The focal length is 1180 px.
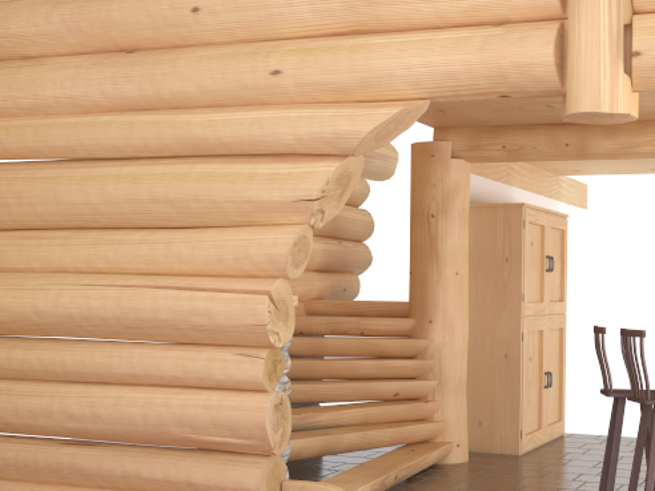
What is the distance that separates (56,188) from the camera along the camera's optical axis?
8394 millimetres

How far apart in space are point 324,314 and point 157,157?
334 centimetres

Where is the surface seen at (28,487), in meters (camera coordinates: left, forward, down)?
(2.10, 8.34, 1.70)

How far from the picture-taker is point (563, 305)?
499 inches

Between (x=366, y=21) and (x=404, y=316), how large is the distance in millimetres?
4019

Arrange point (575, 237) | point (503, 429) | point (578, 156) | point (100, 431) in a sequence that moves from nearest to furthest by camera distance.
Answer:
point (100, 431)
point (578, 156)
point (503, 429)
point (575, 237)

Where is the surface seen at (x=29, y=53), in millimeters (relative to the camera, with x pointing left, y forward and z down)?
(2149, 8653, -1385)

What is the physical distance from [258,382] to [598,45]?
9.78 ft

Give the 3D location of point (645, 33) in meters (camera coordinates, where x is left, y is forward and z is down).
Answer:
(-1.81, 6.69, -1.21)

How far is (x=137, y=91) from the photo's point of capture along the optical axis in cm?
811

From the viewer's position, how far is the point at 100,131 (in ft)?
27.1

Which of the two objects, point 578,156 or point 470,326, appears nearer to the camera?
point 578,156

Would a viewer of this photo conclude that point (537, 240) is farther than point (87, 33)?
Yes

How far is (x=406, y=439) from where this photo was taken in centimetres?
997

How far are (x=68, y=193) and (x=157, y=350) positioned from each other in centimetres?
131

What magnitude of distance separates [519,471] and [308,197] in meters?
3.80

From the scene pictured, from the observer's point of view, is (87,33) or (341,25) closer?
(341,25)

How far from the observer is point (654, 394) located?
26.9 feet

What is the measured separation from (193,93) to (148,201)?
0.80 m

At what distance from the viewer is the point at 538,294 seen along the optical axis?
11.8 meters

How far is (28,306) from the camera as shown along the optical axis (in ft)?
27.2

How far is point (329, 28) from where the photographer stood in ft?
25.1

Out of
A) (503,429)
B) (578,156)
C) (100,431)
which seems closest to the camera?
(100,431)
